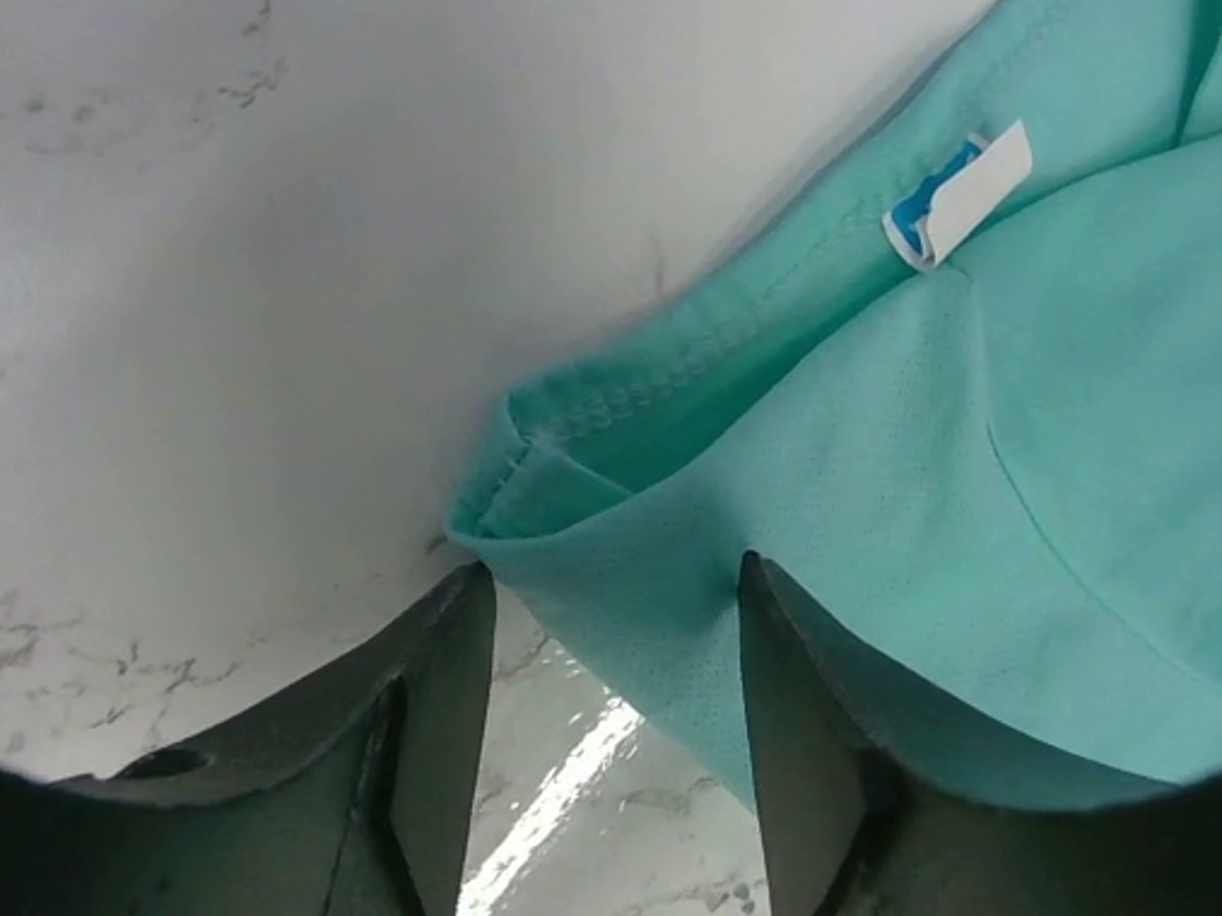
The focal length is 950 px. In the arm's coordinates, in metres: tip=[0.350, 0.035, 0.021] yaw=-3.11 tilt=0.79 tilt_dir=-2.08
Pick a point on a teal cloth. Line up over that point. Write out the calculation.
Teal cloth: pixel (1066, 464)
Going straight down, the gripper lands at: (610, 587)
Gap right in the image ~ 0.110 m
Gap up in the image ~ 0.008 m
Image right, in the arm's axes = (cos(yaw), sin(yaw)) = (cos(-3.11), sin(-3.11)) = (-1.000, -0.032)
Image up, in the arm's axes = (-sin(yaw), cos(yaw)) = (0.032, -1.000)
Move = gap right * image right + gap up * image up = 0.110 * (-1.000, -0.032) + 0.008 * (0.032, -1.000) = (-0.110, -0.012) m
New position = tip + move = (0.350, 0.035) + (-0.110, -0.012) = (0.240, 0.023) m
Distance to move = sqrt((-0.110)**2 + (-0.012)**2) = 0.111 m
Already lined up (within 0.02 m)? 0.111 >= 0.02, so no
